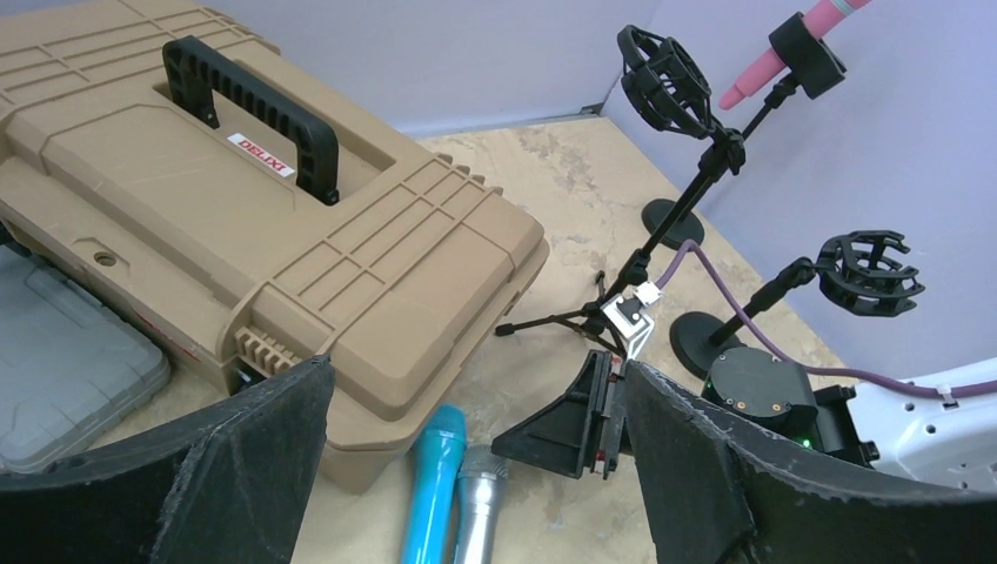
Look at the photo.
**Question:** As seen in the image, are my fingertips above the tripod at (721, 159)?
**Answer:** no

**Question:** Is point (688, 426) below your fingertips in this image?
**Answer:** yes

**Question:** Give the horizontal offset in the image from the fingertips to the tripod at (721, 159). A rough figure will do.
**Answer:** 19 cm right

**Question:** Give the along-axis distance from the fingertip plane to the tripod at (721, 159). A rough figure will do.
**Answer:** approx. 27 cm

